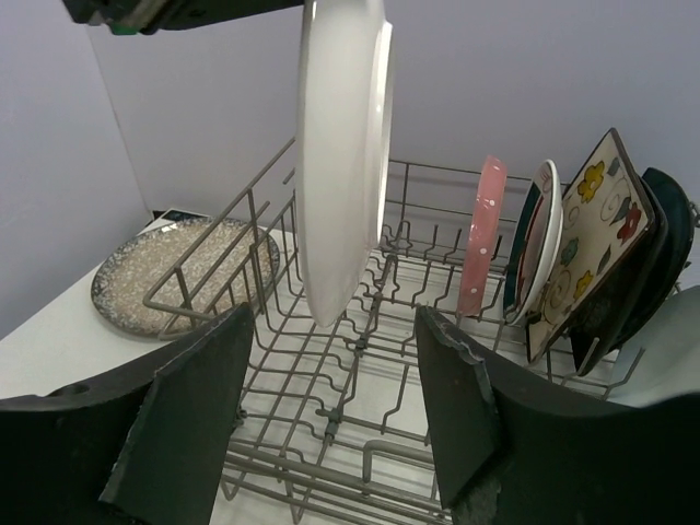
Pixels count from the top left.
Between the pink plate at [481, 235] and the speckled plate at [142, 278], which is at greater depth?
The speckled plate
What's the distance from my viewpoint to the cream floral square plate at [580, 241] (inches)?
~19.1 inches
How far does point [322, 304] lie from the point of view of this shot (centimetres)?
~19.2 centimetres
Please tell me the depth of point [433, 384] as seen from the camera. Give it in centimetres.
~11.7 centimetres
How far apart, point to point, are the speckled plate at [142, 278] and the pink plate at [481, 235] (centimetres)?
~50.5 centimetres
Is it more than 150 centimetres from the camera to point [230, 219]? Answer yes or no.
No
